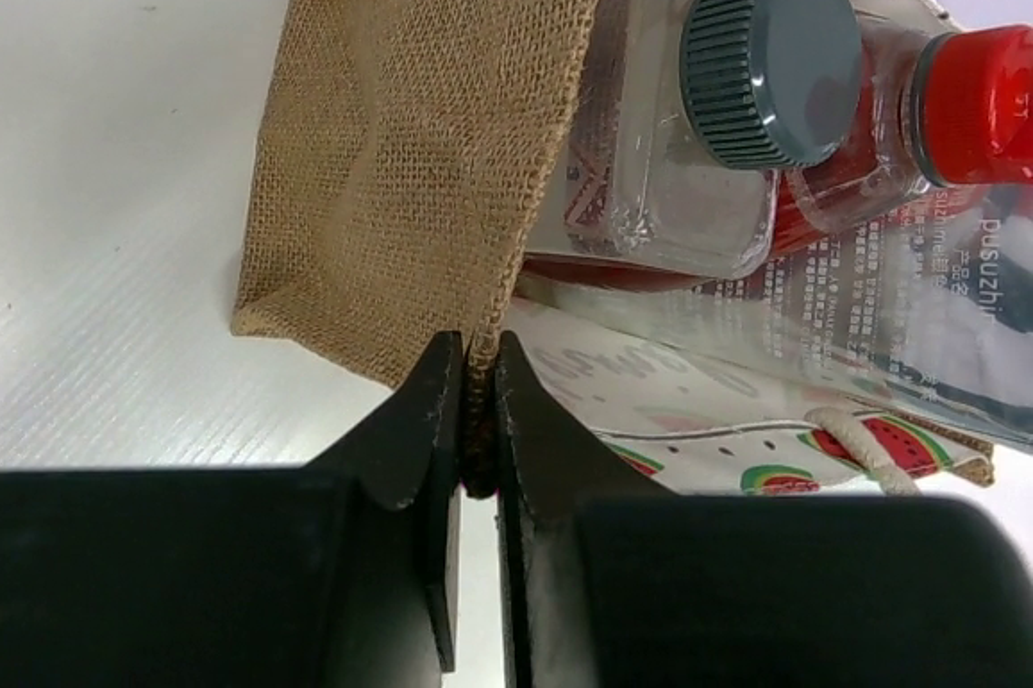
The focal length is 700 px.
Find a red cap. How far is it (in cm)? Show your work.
Position in the image: (980, 99)
Endpoints: (971, 33), (971, 183)
Apparent size = 183 − 33 = 150 px
Physical size ≈ 2.9 cm
Depth = focal length × physical size / apparent size = 700 × 2.9 / 150 = 13.5 cm
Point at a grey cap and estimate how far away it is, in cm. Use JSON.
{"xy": [765, 63], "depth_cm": 10.9}
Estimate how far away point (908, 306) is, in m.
0.181
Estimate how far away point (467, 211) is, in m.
0.146
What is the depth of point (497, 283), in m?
0.132
